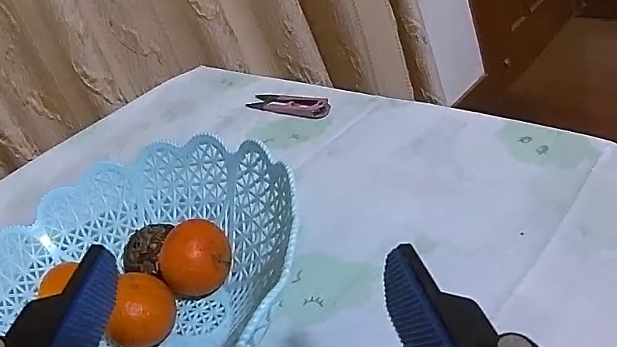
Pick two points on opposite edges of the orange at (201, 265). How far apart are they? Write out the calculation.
Physical size ≈ 3.7 cm
Edges: (172, 229), (218, 287)
Size in the image = sqrt((218 - 172)^2 + (287 - 229)^2) = 74 px
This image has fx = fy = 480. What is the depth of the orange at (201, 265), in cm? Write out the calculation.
Distance from the camera = focal length * physical size / size in the image = 480 * 3.7 / 74 = 24.0 cm
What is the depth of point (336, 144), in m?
0.32
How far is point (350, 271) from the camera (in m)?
0.22
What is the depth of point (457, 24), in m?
1.33
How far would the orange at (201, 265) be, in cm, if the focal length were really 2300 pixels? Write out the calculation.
Distance from the camera = focal length * physical size / size in the image = 2300 * 3.7 / 74 = 115.0 cm
